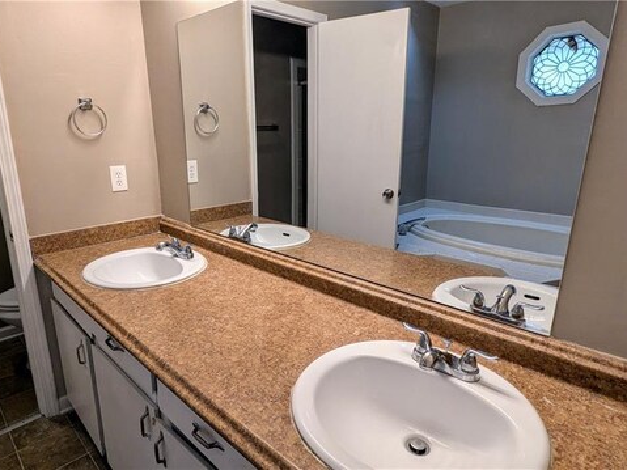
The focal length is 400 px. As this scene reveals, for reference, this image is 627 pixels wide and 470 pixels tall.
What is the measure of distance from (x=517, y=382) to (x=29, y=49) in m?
1.96

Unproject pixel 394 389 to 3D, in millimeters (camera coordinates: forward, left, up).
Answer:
(922, -178, -346)

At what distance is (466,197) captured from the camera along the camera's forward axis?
1.06m

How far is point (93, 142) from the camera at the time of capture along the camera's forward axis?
68.7 inches

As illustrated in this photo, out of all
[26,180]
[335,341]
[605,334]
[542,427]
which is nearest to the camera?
[542,427]

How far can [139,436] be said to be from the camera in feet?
3.79

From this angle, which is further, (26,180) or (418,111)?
(26,180)

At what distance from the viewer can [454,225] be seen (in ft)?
3.64

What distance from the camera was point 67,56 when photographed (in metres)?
1.60

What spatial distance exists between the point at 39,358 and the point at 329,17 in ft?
6.18

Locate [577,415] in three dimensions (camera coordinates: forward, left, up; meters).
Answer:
(0.79, -0.48, -0.33)

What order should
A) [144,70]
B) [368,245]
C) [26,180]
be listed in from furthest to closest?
1. [144,70]
2. [26,180]
3. [368,245]

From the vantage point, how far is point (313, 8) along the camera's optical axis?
4.40ft

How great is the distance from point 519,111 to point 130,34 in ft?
5.51

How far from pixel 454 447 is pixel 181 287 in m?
0.94

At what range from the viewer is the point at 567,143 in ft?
2.84

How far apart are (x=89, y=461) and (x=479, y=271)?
5.63ft

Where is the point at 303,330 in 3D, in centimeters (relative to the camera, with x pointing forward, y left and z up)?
(107, 3, -25)

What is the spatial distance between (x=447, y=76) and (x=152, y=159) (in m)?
1.48

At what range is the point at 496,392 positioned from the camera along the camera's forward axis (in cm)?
82

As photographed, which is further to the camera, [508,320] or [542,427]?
[508,320]

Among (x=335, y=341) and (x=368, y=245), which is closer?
(x=335, y=341)

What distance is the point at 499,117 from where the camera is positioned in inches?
38.9
